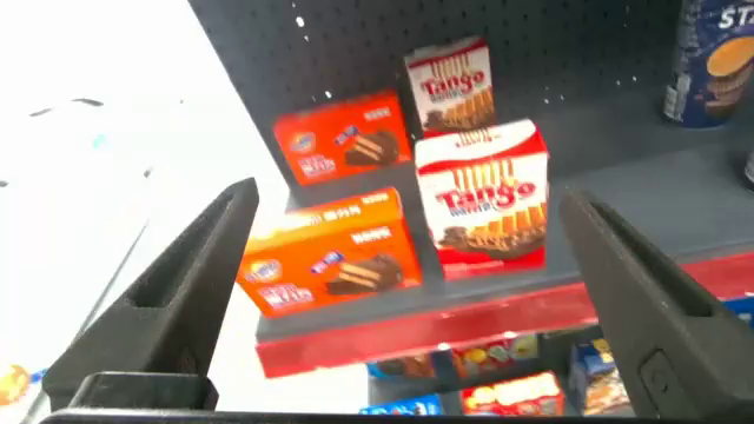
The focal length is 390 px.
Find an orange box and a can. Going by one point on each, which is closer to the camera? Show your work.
Orange box: pixel (342, 140), depth ≈ 50.9 cm
Can: pixel (705, 90), depth ≈ 42.2 cm
Depths: 42.2 < 50.9
Answer: can
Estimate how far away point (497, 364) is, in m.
0.656
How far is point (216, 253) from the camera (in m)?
0.094
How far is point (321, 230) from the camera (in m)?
0.331
